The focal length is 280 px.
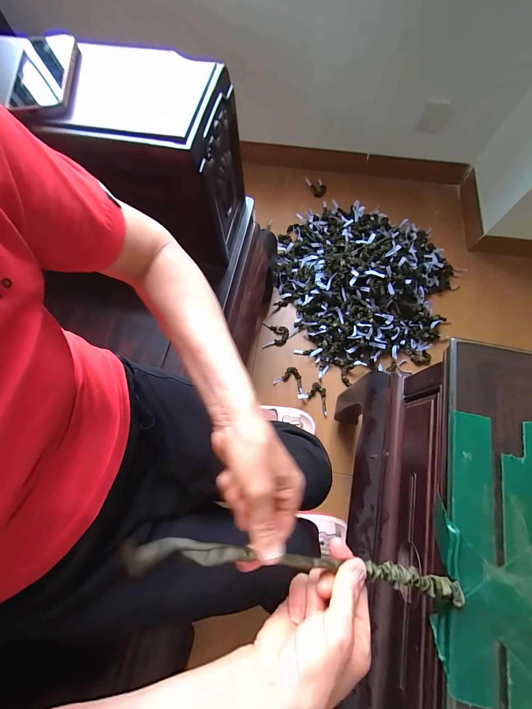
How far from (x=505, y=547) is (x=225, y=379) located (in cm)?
31.5

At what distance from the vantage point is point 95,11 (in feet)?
2.454

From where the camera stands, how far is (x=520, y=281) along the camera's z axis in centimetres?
100.9

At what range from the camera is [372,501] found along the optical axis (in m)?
0.463

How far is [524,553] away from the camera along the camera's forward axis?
10.62 inches

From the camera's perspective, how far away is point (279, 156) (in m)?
1.139

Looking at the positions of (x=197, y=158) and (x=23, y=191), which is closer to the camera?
(x=23, y=191)

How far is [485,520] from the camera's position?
0.277 meters

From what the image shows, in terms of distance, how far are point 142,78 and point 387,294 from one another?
78.1 cm

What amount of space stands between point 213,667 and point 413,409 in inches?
16.79

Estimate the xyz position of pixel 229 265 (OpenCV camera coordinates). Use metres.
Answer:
(-0.079, -0.194, 0.609)

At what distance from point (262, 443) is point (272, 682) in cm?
15.7

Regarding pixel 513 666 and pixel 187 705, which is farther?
pixel 513 666

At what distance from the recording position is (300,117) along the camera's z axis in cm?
77.5

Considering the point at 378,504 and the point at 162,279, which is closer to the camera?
the point at 162,279

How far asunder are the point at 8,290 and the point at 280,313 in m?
0.884

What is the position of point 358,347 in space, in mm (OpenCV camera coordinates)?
(301, -23, 910)

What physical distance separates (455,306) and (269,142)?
965 mm

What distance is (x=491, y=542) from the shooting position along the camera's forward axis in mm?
272

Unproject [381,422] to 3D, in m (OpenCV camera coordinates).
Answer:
(0.207, 0.121, 0.499)

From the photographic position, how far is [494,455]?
0.298m

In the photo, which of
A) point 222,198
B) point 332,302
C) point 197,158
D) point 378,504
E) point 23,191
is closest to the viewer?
point 23,191

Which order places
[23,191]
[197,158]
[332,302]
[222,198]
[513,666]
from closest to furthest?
[23,191] < [513,666] < [197,158] < [222,198] < [332,302]
